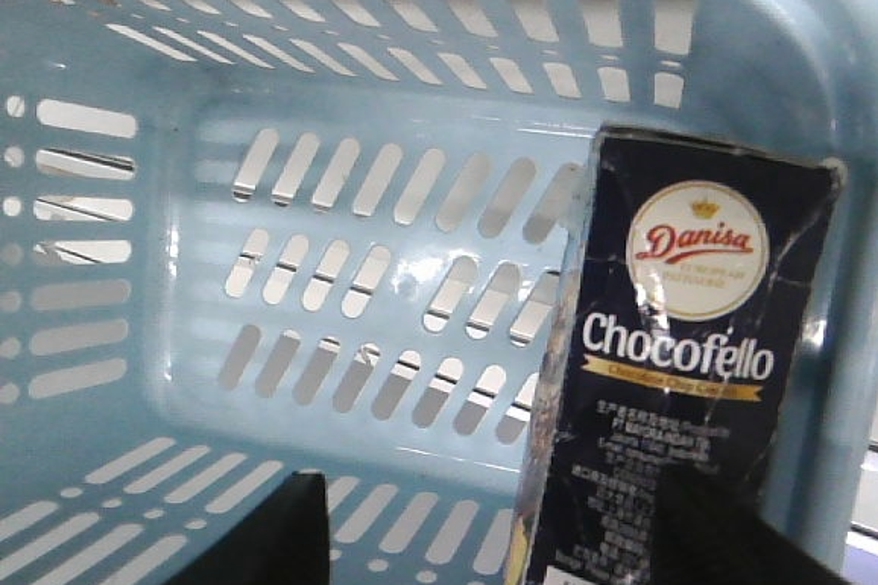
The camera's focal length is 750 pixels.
Input: Are the gripper fingertips closer than 10 cm to the basket? Yes or no?
Output: No
